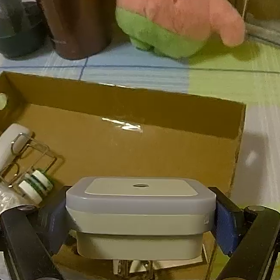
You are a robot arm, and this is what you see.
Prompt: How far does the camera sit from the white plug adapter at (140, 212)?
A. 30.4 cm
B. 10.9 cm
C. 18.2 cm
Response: B.

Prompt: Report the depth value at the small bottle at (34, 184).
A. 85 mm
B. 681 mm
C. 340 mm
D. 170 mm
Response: C.

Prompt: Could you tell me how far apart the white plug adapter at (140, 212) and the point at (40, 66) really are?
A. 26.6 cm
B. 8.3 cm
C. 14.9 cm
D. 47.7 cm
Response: D.

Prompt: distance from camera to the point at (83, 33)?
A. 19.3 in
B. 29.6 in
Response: A.

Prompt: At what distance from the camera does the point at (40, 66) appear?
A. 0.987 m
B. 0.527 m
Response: B.

